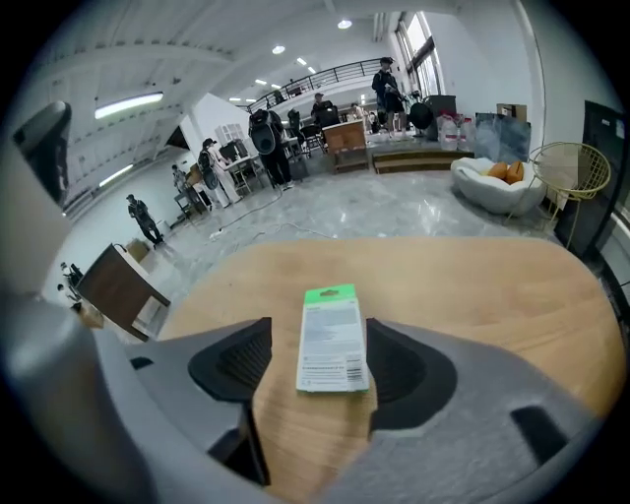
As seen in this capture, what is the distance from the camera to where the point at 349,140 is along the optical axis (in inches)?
74.71

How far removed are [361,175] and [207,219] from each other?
3225mm

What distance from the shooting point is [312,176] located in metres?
2.682

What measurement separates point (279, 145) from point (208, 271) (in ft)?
6.502

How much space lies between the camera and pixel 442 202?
3.552 ft

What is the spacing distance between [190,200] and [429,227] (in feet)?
17.646

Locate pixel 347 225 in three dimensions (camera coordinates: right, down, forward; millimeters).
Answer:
(244, -181, 1188)

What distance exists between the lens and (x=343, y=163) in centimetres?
233.6

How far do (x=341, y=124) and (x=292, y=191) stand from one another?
124.6 centimetres

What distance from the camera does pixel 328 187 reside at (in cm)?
199.2

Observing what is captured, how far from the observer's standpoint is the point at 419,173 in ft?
5.344

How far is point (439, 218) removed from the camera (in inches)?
37.52

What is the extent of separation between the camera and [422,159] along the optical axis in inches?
66.51

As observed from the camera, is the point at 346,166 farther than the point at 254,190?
No

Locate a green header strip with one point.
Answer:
(316, 296)

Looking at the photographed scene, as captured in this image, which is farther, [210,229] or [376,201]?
[210,229]

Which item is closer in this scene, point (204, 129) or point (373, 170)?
point (373, 170)

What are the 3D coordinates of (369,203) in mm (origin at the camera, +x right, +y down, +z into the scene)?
(505, -439, 1376)
